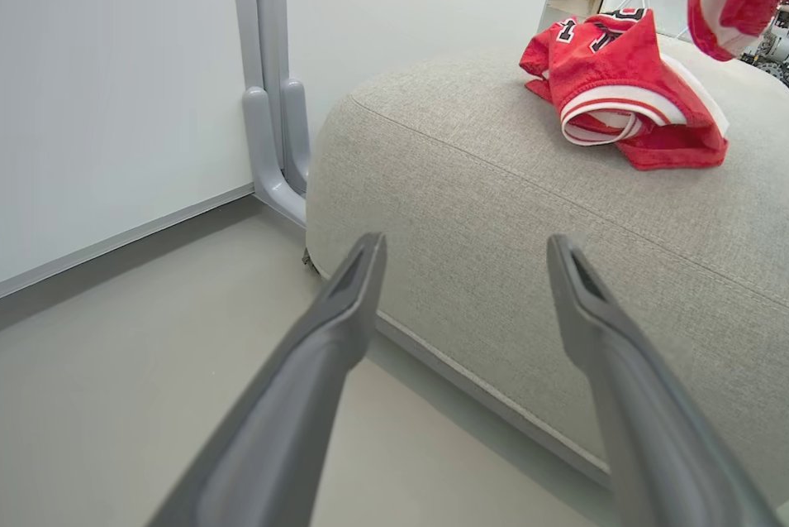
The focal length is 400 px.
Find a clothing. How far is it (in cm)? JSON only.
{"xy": [628, 98], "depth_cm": 29.9}
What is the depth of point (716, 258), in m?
0.287
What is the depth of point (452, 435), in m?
0.479
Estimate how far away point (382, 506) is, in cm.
40.6
